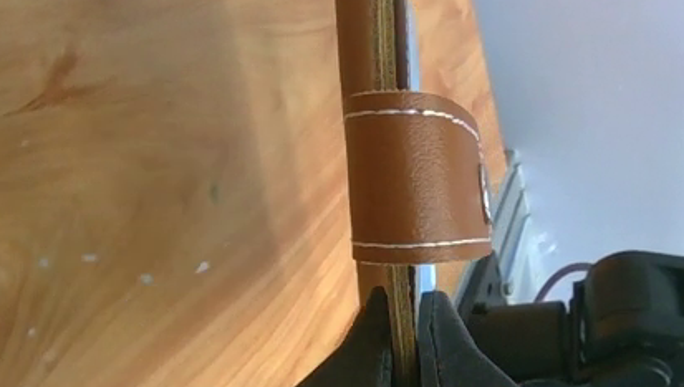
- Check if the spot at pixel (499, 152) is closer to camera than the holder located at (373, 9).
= nope
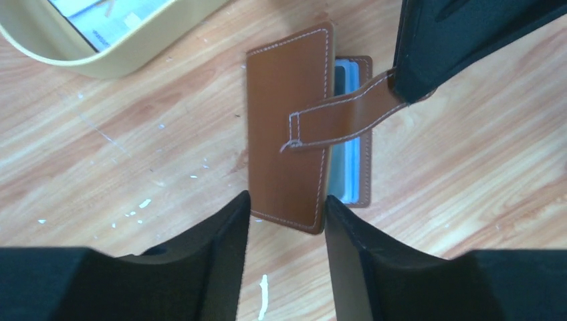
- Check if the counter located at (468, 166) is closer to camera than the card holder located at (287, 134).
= nope
